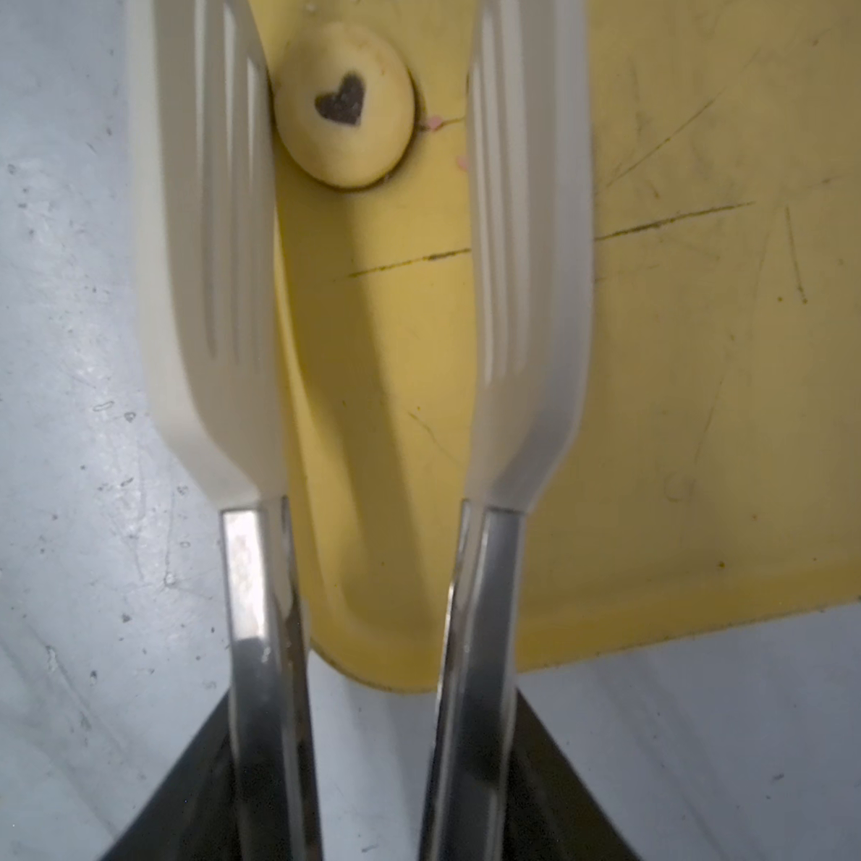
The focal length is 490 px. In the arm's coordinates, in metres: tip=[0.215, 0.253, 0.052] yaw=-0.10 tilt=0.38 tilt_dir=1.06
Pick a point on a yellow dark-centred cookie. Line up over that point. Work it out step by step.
Yellow dark-centred cookie: pixel (344, 93)
Where the gripper would land: (354, 612)
Error right in the picture ≈ -0.004 m
Error up in the picture ≈ 0.115 m
Picture right, in the arm's axes = (cos(yaw), sin(yaw)) = (cos(-0.10), sin(-0.10)) = (0.995, -0.100)
Picture up, in the arm's axes = (-sin(yaw), cos(yaw)) = (0.100, 0.995)
Move = error right · picture right + error up · picture up = -0.004 · (0.995, -0.100) + 0.115 · (0.100, 0.995) = (0.008, 0.115) m
Goal = tip + move = (0.215, 0.253) + (0.008, 0.115) = (0.223, 0.368) m
Distance to move = √(0.008² + 0.115²) = 0.115 m
Lined up to begin with (within 0.02 m)? 0.115 ≥ 0.02, so no
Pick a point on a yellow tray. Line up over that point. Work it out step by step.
Yellow tray: pixel (827, 446)
Where the gripper would land: (354, 612)
Error right in the picture ≈ 0.135 m
Error up in the picture ≈ 0.041 m
Picture right, in the arm's axes = (cos(yaw), sin(yaw)) = (cos(-0.10), sin(-0.10)) = (0.995, -0.100)
Picture up, in the arm's axes = (-sin(yaw), cos(yaw)) = (0.100, 0.995)
Move = error right · picture right + error up · picture up = 0.135 · (0.995, -0.100) + 0.041 · (0.100, 0.995) = (0.138, 0.027) m
Goal = tip + move = (0.215, 0.253) + (0.138, 0.027) = (0.353, 0.280) m
Distance to move = √(0.138² + 0.027²) = 0.141 m
Lined up to begin with (within 0.02 m)? 0.141 ≥ 0.02, so no
